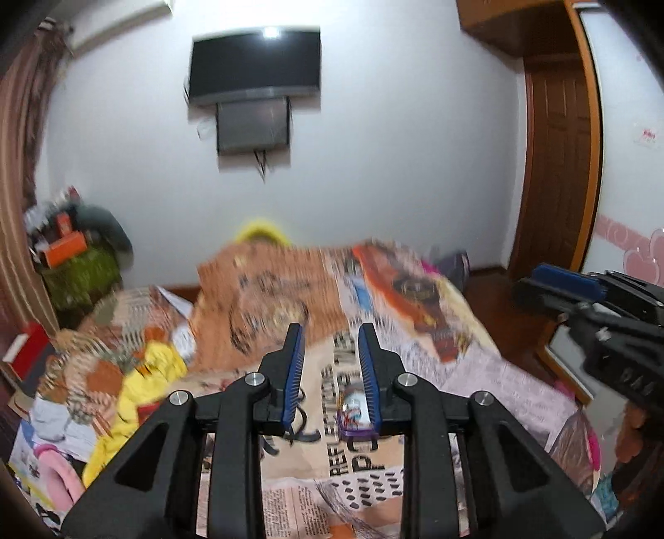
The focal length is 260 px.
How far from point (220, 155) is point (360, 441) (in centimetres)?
143.2

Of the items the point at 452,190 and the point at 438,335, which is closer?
the point at 438,335

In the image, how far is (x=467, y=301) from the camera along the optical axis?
5.425 feet

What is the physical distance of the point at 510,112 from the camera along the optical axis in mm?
1418

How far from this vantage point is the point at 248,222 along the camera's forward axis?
1422mm

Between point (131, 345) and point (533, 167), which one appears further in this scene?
point (533, 167)

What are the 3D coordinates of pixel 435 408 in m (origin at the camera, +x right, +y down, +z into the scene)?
(0.031, 0.043, 0.064)

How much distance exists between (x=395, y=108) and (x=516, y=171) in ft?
4.110

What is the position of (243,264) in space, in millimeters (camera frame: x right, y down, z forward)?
(-252, -8, 693)

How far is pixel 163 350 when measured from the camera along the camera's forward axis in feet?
1.723

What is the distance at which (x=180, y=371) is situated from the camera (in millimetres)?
501

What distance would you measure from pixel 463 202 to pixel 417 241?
1.569 feet

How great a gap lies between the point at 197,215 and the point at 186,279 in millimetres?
440

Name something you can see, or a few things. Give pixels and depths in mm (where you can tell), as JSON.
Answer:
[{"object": "wooden door", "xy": [555, 165]}, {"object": "TV", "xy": [255, 63], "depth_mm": 979}, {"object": "newspaper-print bedspread", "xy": [290, 498]}, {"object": "small purple-rimmed jewelry box", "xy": [354, 418], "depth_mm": 300}]

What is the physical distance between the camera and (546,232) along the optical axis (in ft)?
4.704

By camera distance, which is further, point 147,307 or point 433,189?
point 433,189

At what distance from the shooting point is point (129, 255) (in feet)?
4.215

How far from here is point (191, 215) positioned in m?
1.312
